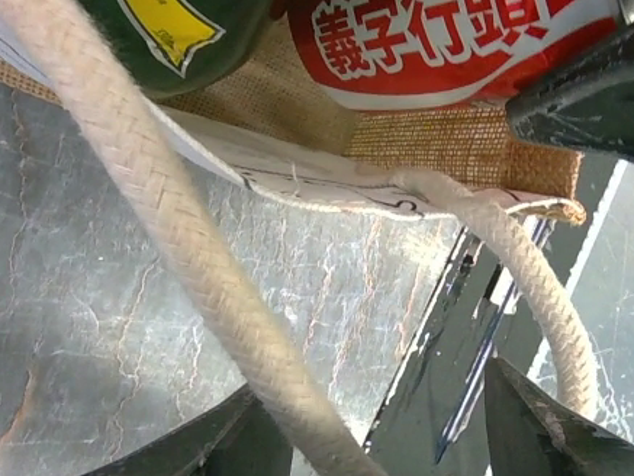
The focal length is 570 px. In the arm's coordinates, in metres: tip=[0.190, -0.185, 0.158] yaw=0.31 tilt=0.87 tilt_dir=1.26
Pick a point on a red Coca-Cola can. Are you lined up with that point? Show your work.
Red Coca-Cola can: at (399, 28)
Where the gripper would land if lowered vertically: (211, 283)
Offset right in the picture ≈ 0.010 m
Offset up in the picture ≈ 0.086 m
Picture right, in the arm's axes = (cos(yaw), sin(yaw)) = (cos(0.31), sin(0.31)) = (0.952, 0.305)
Picture up, in the arm's axes = (-sin(yaw), cos(yaw)) = (-0.305, 0.952)
Move = offset right * picture right + offset up * picture up = 0.010 * (0.952, 0.305) + 0.086 * (-0.305, 0.952) = (-0.017, 0.085) m
Target = tip + move = (0.190, -0.185) + (-0.017, 0.085) = (0.173, -0.100) m
Length of the move = sqrt((-0.017)^2 + 0.085^2) = 0.087 m
Lined up (within 0.02 m)? 0.087 >= 0.02, so no
